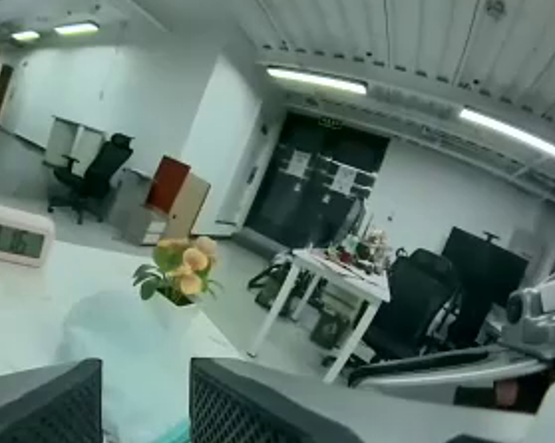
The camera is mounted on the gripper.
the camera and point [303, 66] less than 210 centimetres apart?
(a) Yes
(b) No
(b) No
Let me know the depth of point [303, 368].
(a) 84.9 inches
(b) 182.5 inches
(a) 84.9 inches
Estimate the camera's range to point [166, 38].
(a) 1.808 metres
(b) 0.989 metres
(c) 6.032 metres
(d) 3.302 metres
(d) 3.302 metres
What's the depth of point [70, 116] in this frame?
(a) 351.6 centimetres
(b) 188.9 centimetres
(a) 351.6 centimetres
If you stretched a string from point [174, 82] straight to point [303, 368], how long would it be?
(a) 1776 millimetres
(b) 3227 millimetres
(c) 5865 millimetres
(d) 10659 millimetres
(b) 3227 millimetres
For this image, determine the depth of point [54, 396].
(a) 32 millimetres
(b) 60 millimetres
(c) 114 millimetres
(b) 60 millimetres
